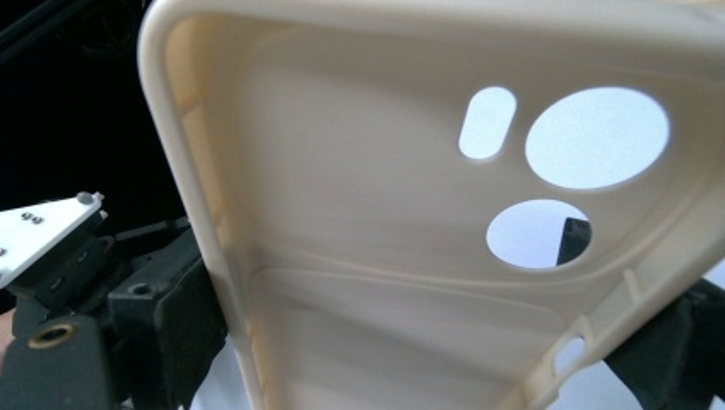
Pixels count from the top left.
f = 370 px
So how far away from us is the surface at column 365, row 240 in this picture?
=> It's 7.3 centimeters away.
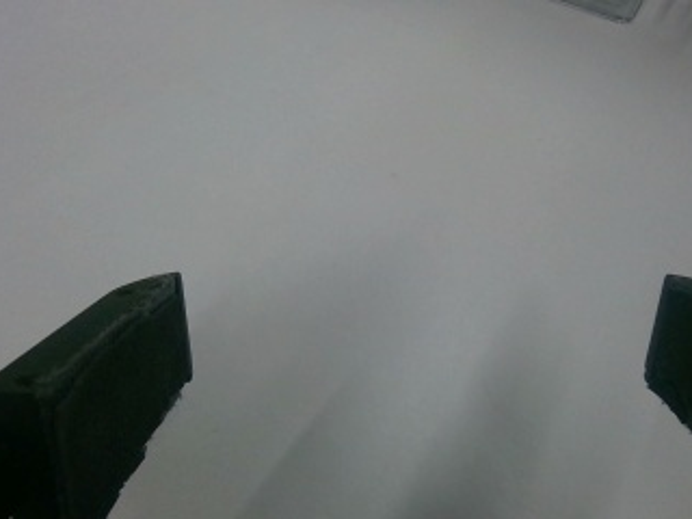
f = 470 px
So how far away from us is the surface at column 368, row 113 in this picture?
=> It's 22.2 centimeters away.
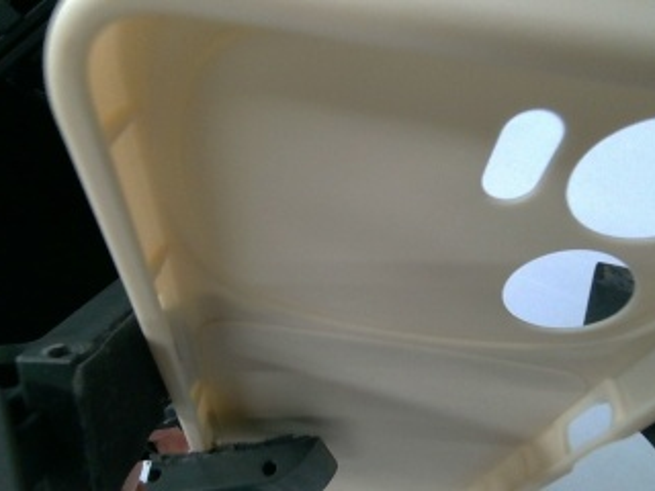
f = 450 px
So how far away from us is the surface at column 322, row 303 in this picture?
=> It's 7.5 centimeters away.
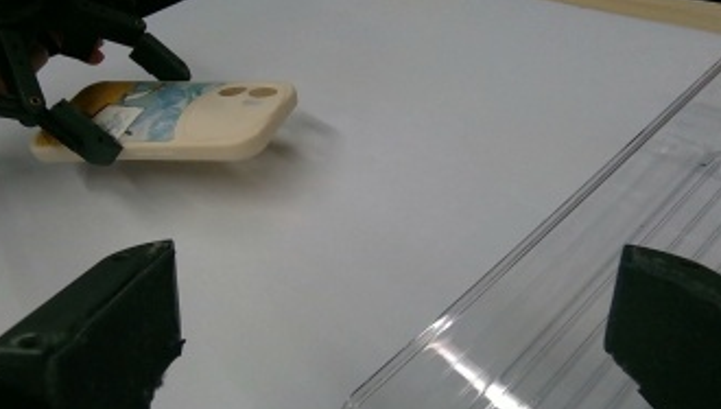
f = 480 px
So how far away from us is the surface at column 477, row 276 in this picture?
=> It's 22.5 centimeters away.
